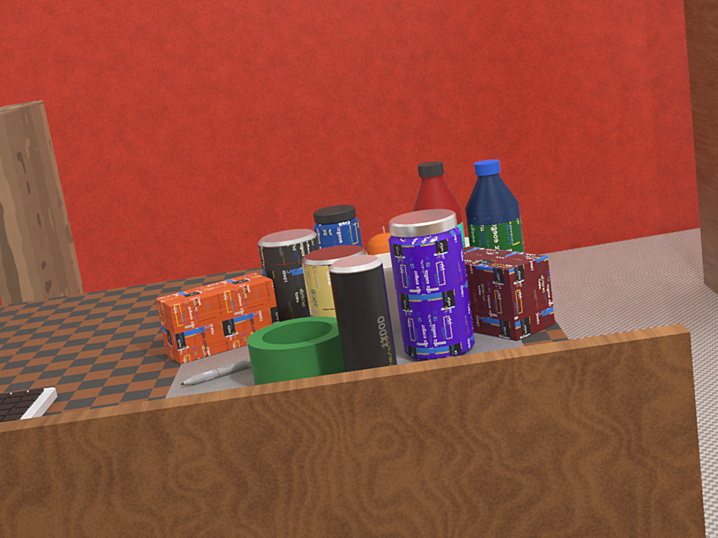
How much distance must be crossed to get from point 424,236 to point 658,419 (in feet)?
1.378

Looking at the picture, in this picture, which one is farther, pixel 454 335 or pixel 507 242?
pixel 507 242

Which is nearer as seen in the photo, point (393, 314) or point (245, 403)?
point (245, 403)

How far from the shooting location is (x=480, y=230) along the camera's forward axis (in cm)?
129.3

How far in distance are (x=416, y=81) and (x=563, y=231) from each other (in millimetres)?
938

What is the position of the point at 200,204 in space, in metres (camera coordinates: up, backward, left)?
(0.277, -4.700, 0.679)

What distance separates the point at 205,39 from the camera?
14.923ft

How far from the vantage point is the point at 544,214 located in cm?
485.8

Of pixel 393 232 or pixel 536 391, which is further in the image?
pixel 393 232

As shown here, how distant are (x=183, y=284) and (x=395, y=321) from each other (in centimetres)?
49.7

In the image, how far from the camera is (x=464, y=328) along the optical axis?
1.156 m

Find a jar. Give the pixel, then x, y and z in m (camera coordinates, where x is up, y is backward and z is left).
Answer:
[430,284], at (-0.016, -1.133, -0.074)

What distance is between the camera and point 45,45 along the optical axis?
4.492m

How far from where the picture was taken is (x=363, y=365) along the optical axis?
1.070 meters

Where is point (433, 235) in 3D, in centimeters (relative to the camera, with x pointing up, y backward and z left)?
(3.5, -112.5, -7.6)

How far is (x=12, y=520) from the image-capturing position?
760mm

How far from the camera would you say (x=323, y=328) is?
3.922 feet

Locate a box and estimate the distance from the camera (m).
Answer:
(508, 292), 1.173 m

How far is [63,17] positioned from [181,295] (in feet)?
11.433
